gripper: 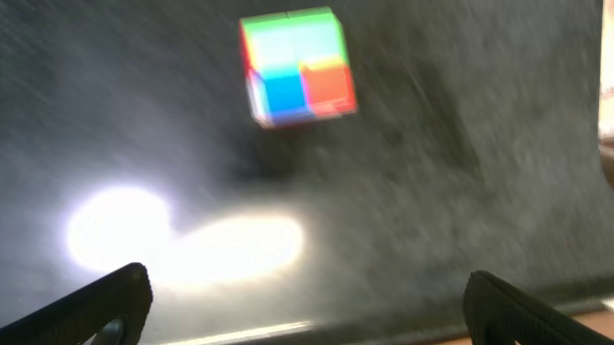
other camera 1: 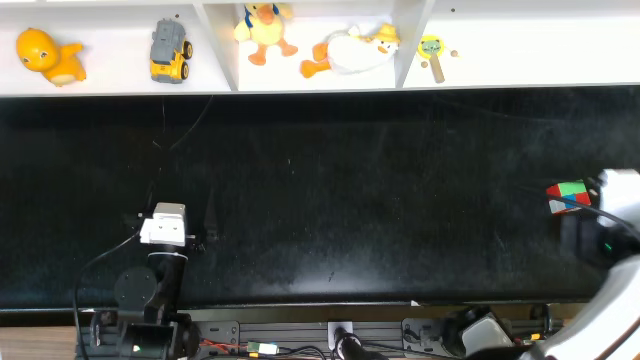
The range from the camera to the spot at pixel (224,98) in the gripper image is 21.4 cm.
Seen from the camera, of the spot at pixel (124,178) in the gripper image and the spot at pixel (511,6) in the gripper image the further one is the spot at pixel (511,6) in the gripper image.
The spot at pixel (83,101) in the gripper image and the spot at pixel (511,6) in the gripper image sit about 30.8 cm from each other.
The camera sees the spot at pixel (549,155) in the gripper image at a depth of 27.0 cm.
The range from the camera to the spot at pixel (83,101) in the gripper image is 19.5 cm.
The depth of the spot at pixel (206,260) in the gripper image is 21.9 cm.
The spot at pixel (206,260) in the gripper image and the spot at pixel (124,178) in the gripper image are 7.4 cm apart.
